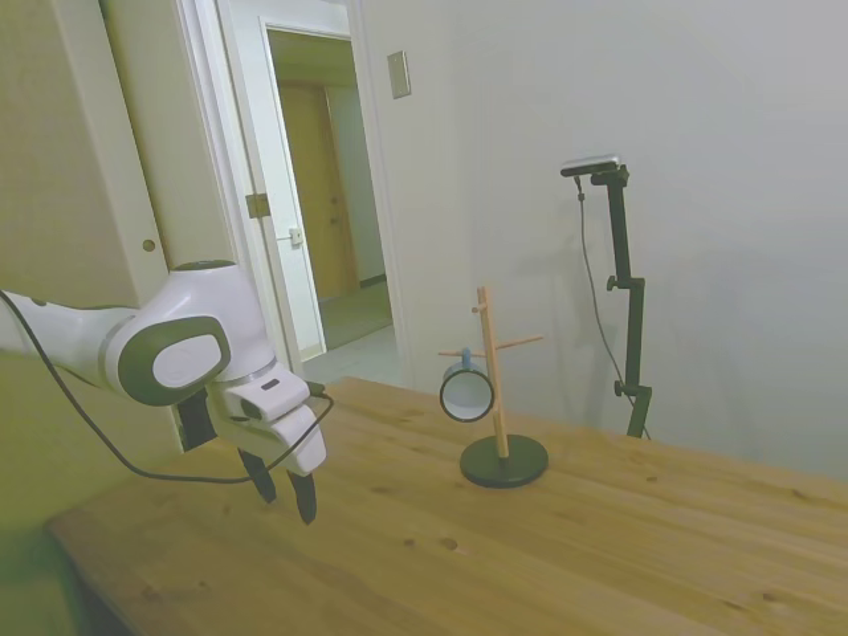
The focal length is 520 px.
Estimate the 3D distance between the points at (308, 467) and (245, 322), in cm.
18.0
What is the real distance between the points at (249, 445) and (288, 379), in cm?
12.0
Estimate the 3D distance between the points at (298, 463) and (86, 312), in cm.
28.8
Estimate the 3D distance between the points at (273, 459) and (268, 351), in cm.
13.3
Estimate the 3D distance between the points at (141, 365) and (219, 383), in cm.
10.8
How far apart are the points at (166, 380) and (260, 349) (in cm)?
11.8
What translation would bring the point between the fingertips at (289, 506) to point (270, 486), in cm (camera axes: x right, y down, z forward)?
-3.2, -2.0, 2.3
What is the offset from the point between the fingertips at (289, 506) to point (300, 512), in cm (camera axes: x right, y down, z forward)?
2.5, -0.9, -4.3
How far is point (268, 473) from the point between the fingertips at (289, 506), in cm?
5.5
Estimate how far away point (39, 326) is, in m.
0.53
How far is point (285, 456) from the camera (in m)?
0.61
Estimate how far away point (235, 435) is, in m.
0.68
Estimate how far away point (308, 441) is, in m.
0.60
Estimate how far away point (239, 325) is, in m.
0.58
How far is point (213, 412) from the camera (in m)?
0.70
